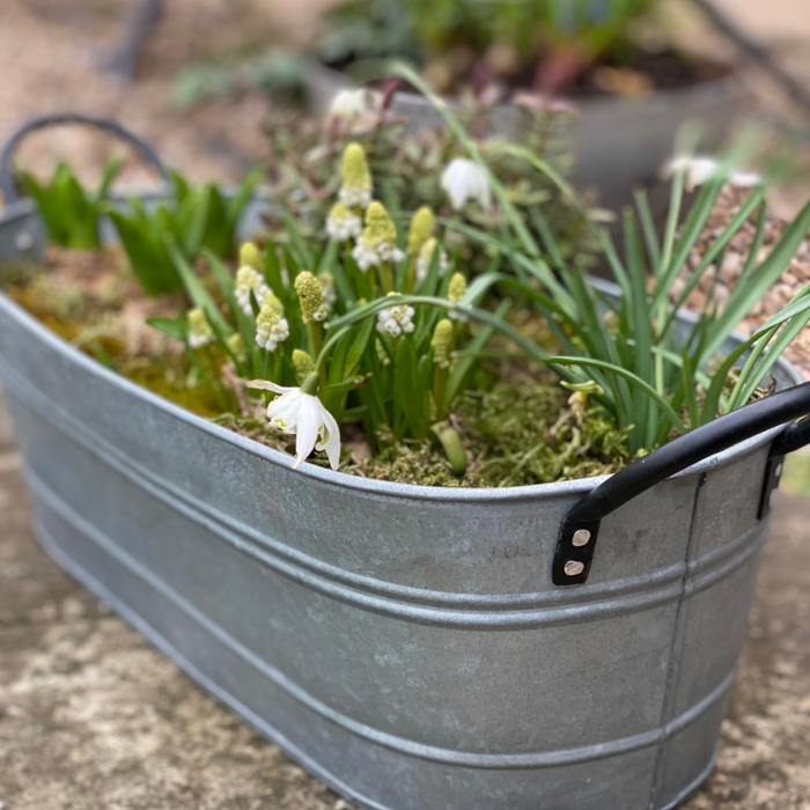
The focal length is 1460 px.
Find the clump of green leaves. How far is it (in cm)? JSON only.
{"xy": [179, 229], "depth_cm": 105.5}
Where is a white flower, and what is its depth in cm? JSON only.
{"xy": [706, 172], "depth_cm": 93.0}
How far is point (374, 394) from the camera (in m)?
0.84
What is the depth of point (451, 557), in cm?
75.3
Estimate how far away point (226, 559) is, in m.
0.86
